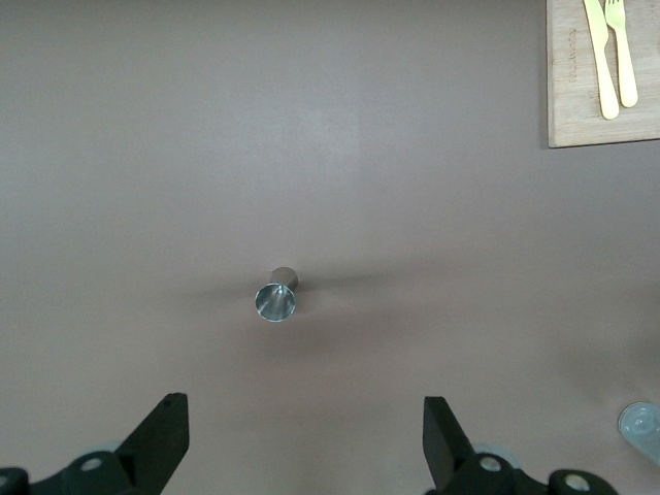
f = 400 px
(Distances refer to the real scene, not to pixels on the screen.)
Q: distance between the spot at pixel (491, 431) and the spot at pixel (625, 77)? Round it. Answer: 55 centimeters
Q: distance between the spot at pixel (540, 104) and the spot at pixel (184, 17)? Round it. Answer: 50 centimeters
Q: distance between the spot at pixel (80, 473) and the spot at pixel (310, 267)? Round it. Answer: 49 centimeters
